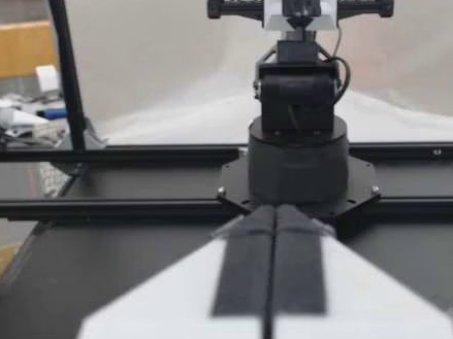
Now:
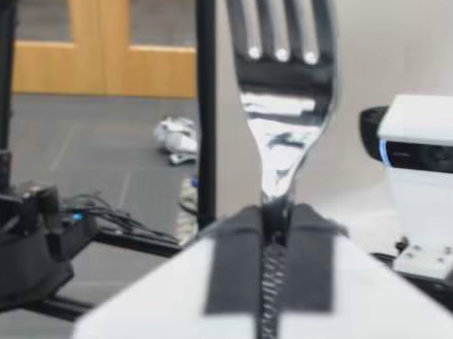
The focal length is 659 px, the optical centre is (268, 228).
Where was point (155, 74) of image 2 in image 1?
out of view
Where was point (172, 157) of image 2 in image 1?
[8, 132]
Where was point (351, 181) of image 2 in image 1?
[194, 70]
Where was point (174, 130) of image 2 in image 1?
[4, 106]
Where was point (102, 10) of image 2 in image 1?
out of view
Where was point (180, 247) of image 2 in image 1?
[55, 149]
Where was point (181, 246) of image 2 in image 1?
[56, 149]
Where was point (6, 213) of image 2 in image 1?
out of view
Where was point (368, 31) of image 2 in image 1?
out of view
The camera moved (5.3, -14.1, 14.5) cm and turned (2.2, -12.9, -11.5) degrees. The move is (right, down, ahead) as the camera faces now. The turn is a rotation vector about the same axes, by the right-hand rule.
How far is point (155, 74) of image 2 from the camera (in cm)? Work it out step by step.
Same point in image 1: out of view, so can't triangulate
Depth by eye ≈ 382.4 cm
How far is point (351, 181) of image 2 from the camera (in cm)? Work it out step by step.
Same point in image 1: (194, 70)
Lens distortion: small
Corrected for the turn = (194, 70) rotated by (-2.2, 12.9, 11.5) degrees = (372, 99)
Shift in y = 99 - 181 = -82 px
Pixels from centre = 99 - 228 = -129 px
Depth = (focal length * move down - pixels from centre * move ahead) / shift = (659 * (-14.1) - (-129) * 14.5) / (-82) = (-9291.9 - (-1870.5)) / (-82) = -7421.4 / (-82) = 90.5 cm
